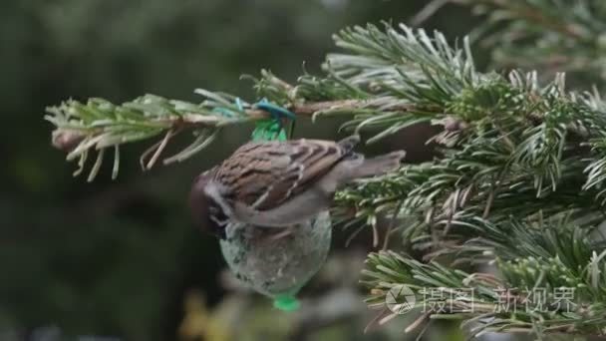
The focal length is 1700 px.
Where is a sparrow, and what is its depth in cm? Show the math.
Position in the image: (281, 182)
Opposite edges: (189, 204), (403, 151)
Apparent size = √((403 - 189)² + (204 - 151)²) = 220 px
Real size ≈ 12.2 cm
Depth = focal length × real size / apparent size = 1700 × 12.2 / 220 = 94.3 cm
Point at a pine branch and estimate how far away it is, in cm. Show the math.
Position in the image: (161, 120)
Opposite edges: (54, 135), (404, 105)
Apparent size = √((404 - 54)² + (135 - 105)²) = 351 px
Real size ≈ 17.9 cm
Depth = focal length × real size / apparent size = 1700 × 17.9 / 351 = 86.7 cm
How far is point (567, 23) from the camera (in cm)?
112.2
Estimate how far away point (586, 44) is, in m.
1.123
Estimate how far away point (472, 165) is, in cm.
84.2
